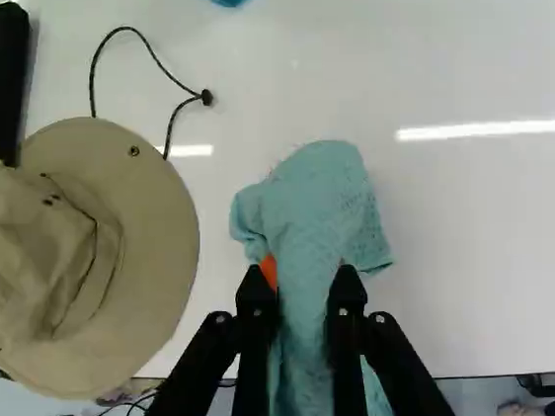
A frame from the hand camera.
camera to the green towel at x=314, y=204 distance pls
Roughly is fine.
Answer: 5 in
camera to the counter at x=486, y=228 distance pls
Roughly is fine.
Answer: 9 in
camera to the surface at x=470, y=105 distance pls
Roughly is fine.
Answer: 10 in
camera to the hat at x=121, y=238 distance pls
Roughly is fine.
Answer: 11 in
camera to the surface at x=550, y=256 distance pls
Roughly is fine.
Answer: 8 in
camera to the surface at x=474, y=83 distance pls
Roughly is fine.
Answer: 10 in
